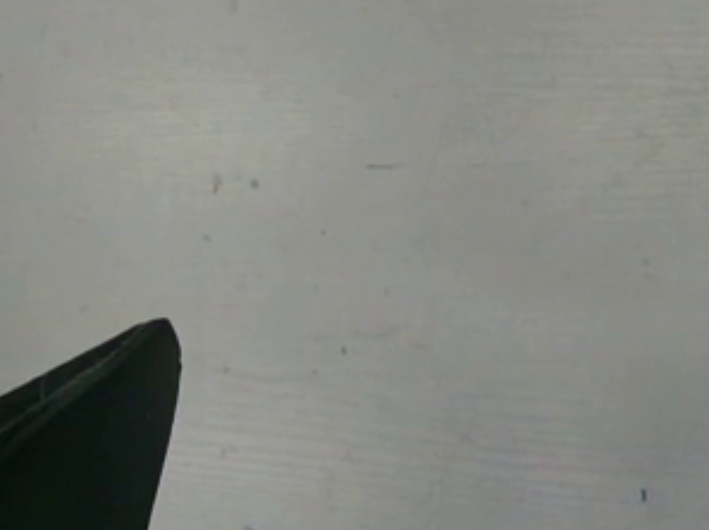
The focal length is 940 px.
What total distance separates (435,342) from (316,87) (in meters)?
0.100

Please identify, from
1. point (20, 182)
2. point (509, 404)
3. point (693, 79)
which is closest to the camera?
point (693, 79)

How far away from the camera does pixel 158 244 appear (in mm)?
358

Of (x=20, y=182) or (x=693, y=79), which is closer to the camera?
(x=693, y=79)

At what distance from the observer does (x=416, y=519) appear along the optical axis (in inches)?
13.00

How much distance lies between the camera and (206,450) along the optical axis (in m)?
0.355

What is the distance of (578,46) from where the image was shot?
1.003 feet

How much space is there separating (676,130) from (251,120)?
0.150 m

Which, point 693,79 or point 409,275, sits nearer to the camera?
point 693,79

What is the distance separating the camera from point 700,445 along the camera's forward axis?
298 mm

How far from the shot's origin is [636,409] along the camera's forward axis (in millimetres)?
305

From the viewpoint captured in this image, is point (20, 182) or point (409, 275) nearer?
point (409, 275)

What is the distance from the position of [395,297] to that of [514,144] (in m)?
0.067

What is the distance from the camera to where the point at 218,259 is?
35.0 cm

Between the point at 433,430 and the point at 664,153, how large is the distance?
12.3 centimetres

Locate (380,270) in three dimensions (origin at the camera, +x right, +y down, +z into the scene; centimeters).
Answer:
(1.0, 0.2, 33.1)

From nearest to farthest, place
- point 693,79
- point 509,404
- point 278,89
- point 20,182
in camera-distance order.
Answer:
1. point 693,79
2. point 509,404
3. point 278,89
4. point 20,182

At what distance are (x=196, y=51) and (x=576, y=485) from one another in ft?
0.674

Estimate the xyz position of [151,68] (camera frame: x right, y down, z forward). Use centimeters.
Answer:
(-7.5, -7.3, 35.6)

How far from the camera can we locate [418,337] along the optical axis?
1.074 feet

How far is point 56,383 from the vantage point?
11.8 cm

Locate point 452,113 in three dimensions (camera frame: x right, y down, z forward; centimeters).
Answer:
(3.4, -5.2, 32.1)

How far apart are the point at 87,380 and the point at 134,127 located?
10.02 inches
